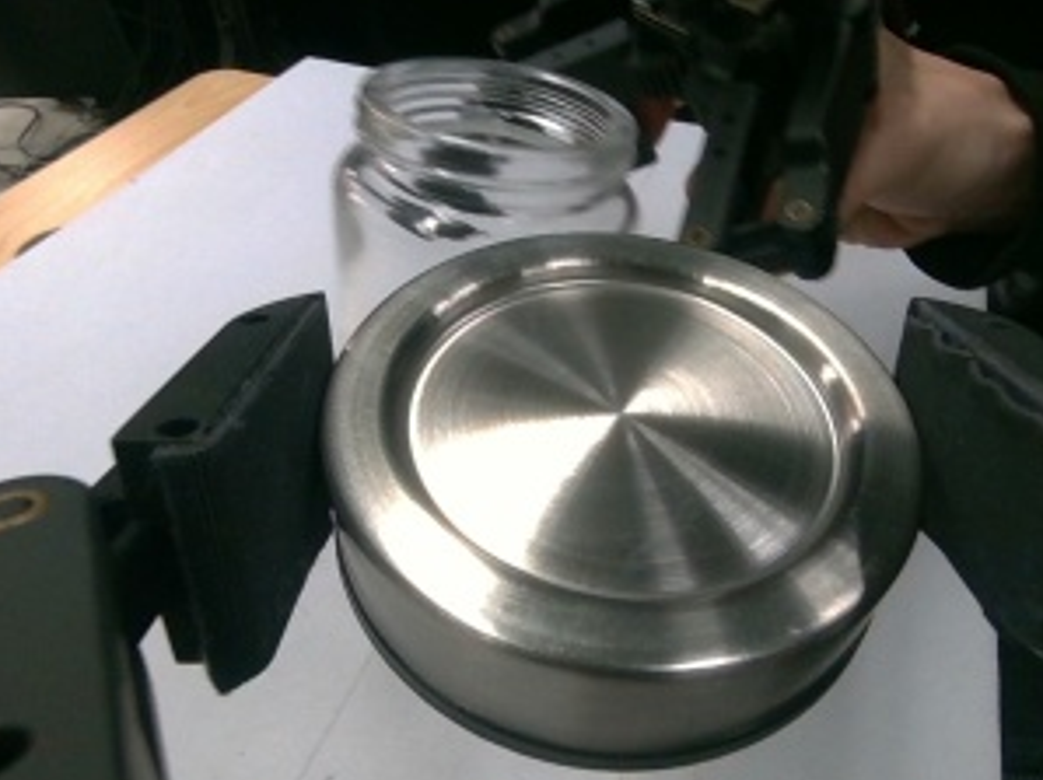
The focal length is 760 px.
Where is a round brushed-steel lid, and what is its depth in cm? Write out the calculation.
Position in the image: (621, 445)
Endpoints: (345, 531), (913, 427)
Size in pixels = √((913 - 345)² + (531 - 427)²) = 577 px
True size ≈ 7.0 cm
Distance from the camera = focal length × true size / size in pixels = 760 × 7.0 / 577 = 9.2 cm
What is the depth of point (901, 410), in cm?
9.8
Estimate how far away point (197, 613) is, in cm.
7.6
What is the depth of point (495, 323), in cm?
10.4
